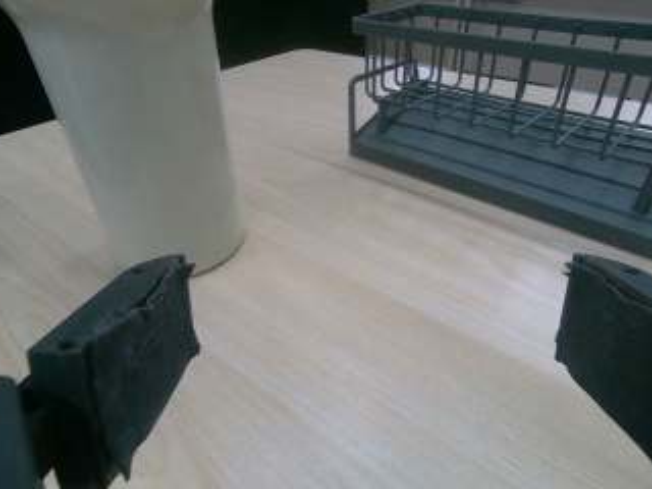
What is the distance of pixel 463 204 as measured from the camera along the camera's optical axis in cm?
30.2

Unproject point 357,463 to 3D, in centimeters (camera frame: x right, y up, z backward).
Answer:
(1.2, -8.0, -16.1)

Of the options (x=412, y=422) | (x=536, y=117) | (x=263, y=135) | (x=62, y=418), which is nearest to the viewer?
(x=62, y=418)

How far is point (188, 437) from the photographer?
0.566 feet

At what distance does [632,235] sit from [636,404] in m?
0.211

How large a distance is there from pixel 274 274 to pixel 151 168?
0.281 feet

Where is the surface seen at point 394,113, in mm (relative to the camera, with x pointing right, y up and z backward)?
(57, 109, -367)

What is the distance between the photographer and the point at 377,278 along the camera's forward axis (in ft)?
0.804

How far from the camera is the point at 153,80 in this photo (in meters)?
0.188

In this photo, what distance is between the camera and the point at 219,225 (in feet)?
0.796

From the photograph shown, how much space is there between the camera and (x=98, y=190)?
0.218 m

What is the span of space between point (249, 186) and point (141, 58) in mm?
160

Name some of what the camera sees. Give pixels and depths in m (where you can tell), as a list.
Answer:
- tumbler [147,133]: 0.198 m
- basket [557,123]

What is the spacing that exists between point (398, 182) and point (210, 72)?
16.7 cm

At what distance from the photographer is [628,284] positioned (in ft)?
0.251

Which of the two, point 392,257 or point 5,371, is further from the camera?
point 392,257

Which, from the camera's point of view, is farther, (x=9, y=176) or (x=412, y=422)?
(x=9, y=176)

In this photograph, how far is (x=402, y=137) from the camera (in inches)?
13.87
